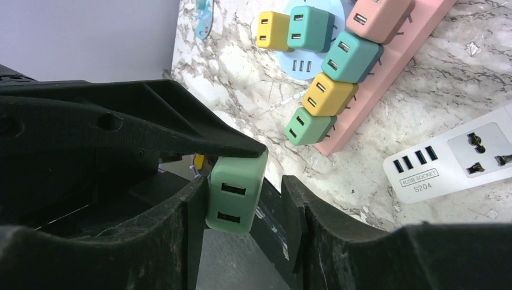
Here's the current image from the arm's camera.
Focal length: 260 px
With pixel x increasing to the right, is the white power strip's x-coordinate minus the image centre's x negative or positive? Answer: Positive
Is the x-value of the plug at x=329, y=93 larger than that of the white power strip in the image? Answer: No
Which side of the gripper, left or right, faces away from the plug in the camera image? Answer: Left
